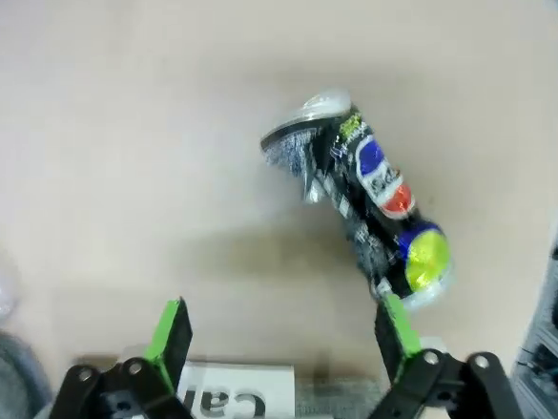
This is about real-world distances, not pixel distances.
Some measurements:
### How far does the spot at [61, 308] sit from the spot at [52, 107]? No need to be exact.
161 mm.

### Estimate depth: the spot at [144, 190]. No need to be exact.
219 mm.

### What's the distance between the spot at [40, 242] and the spot at [331, 215]? No need to be exact.
224 mm.

### Quick check: how far is the spot at [144, 190] from the spot at [474, 328]? No need to be exact.
278 mm.

### Find the depth of the spot at [40, 242]. No need to be exact.
227 mm.

### depth from camera for the spot at [52, 107]
No need to be exact.
204 mm.

### What depth would a depth sensor at the camera report for the spot at [331, 215]? No need to be exact.
223 mm.

### am i right that the spot at [61, 308] is further from camera than the spot at [349, 93]
(Y/N)
Y.

